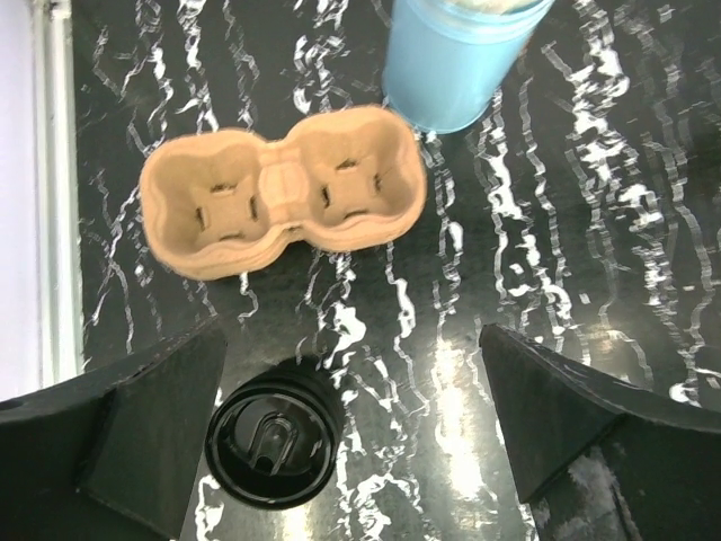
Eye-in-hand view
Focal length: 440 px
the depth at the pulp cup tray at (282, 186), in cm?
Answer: 33.3 centimetres.
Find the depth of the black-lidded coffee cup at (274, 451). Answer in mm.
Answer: 310 millimetres.
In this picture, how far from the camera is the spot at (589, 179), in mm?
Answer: 422 millimetres.
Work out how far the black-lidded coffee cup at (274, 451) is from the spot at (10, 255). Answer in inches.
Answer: 11.8 inches.
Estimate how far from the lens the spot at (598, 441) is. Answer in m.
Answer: 0.079 metres.
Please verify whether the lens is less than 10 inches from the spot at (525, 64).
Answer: No.
